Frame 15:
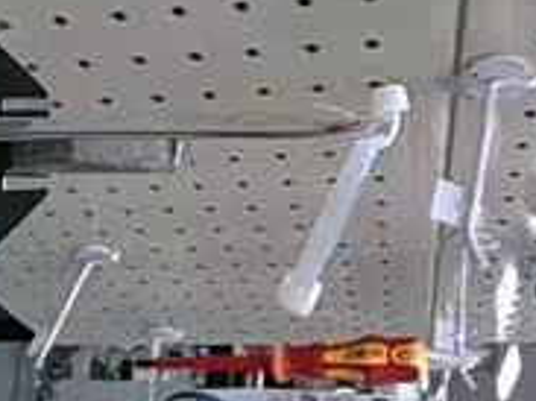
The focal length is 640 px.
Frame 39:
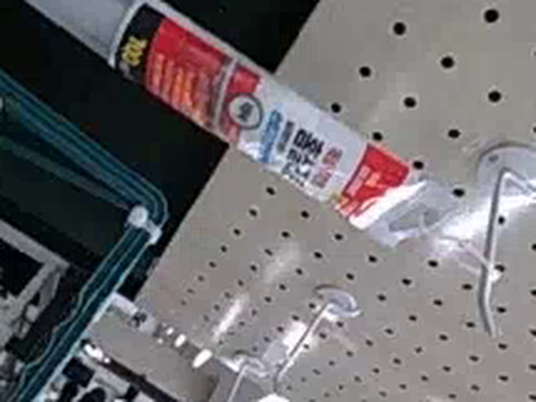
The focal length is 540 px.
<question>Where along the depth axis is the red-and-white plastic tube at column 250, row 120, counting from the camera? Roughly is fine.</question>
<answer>Roughly 229 mm from the viewpoint.</answer>
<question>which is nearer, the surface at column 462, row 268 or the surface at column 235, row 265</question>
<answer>The surface at column 462, row 268 sits closer.</answer>
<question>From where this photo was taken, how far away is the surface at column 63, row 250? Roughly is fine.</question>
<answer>The camera is 571 mm from the surface at column 63, row 250.</answer>
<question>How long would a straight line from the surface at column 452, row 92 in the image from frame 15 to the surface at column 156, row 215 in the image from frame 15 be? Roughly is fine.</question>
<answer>My estimate is 227 mm.</answer>
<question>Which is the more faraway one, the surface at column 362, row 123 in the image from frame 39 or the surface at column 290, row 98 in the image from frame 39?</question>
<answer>The surface at column 362, row 123 in the image from frame 39 lies farther out.</answer>
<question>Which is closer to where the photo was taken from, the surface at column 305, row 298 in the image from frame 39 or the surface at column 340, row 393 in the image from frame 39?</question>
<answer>The surface at column 305, row 298 in the image from frame 39 is closer to the camera.</answer>
